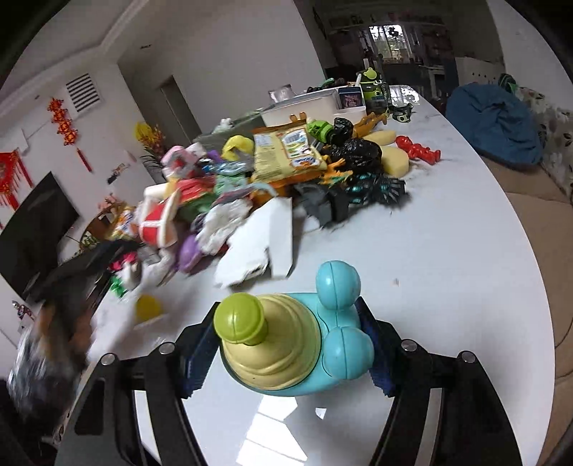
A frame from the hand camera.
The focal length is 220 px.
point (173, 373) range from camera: 0.064 m
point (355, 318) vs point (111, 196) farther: point (111, 196)
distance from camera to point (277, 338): 0.079 m
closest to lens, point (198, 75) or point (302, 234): point (302, 234)
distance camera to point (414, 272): 0.172 m
